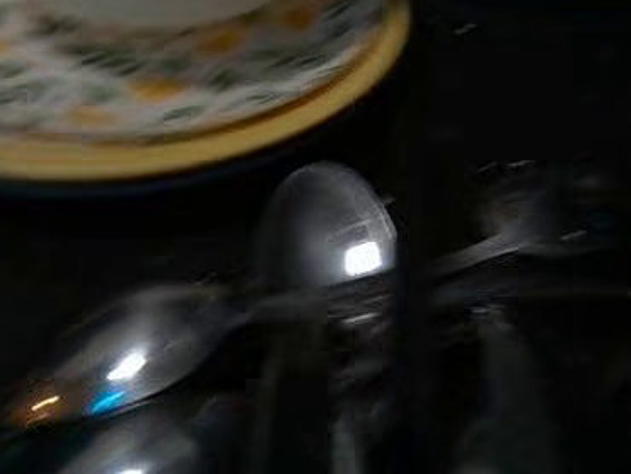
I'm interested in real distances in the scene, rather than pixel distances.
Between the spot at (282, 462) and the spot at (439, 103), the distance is 212 mm.
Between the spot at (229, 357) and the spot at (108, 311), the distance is 38 mm.
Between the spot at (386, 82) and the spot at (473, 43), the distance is 53 mm.
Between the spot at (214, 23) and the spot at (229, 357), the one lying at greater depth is the spot at (214, 23).
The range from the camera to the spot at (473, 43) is 297 mm.
